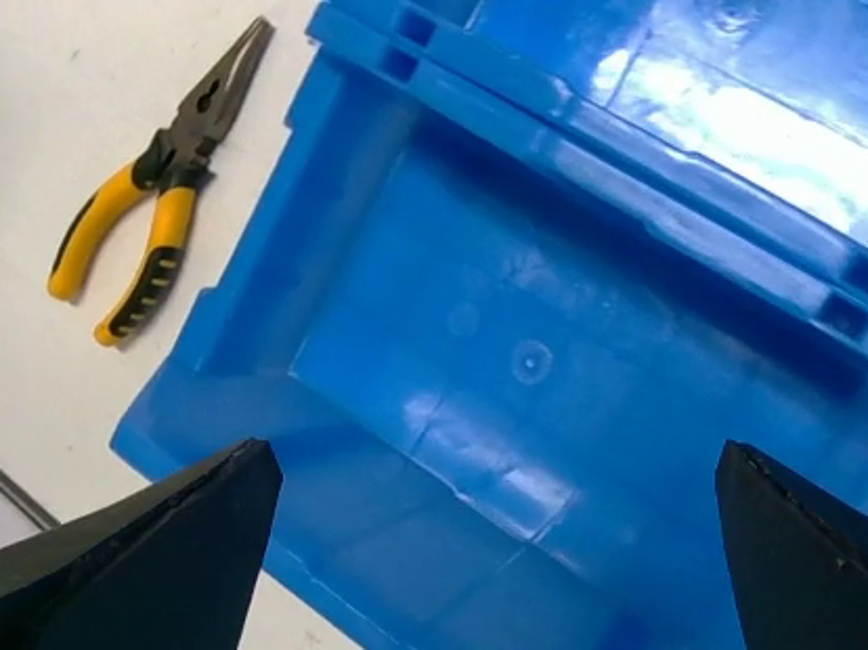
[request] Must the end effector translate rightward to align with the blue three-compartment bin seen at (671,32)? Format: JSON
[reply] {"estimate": true}
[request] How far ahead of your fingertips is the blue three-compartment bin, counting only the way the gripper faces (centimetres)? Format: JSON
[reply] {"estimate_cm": 21.0}
